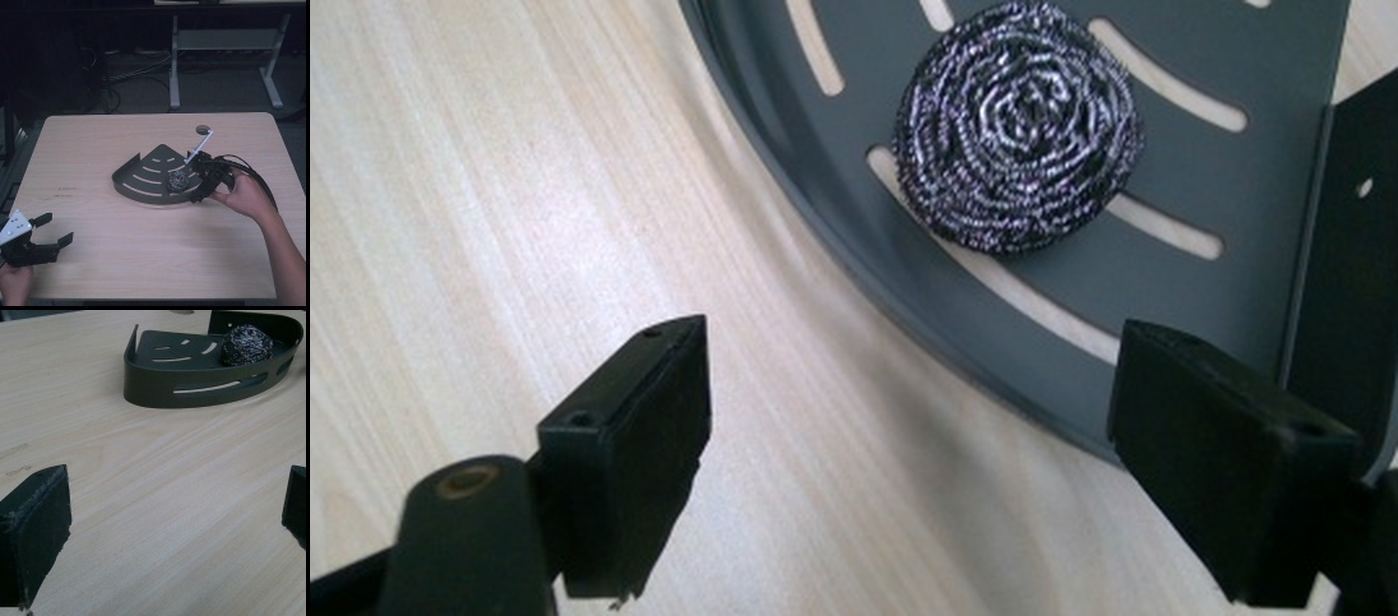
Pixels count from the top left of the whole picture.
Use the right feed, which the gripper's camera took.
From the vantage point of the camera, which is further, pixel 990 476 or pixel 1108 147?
pixel 990 476

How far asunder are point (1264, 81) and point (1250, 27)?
0.058ft

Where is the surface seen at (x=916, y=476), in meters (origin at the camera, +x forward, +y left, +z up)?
(0.164, -0.018, -0.049)

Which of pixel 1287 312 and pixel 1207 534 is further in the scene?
pixel 1287 312

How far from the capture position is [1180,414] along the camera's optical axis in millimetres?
80

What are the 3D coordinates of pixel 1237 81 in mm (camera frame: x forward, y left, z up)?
(169, -116, 68)

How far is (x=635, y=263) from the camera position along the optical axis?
0.568 feet

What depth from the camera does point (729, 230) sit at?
0.17 m

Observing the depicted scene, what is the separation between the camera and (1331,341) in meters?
0.15

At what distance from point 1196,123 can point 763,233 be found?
0.14 m

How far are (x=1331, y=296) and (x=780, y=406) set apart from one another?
154mm

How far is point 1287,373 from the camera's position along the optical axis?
0.16 m

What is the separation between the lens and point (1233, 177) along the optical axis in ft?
0.55

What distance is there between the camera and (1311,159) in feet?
0.55

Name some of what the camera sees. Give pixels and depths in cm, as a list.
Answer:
- tray [877,48]: 17.5 cm
- scourer [1018,120]: 13.2 cm

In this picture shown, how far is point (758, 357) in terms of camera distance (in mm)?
169

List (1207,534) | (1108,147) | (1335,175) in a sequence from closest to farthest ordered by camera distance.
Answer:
(1207,534)
(1108,147)
(1335,175)

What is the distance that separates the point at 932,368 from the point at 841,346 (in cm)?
2.8
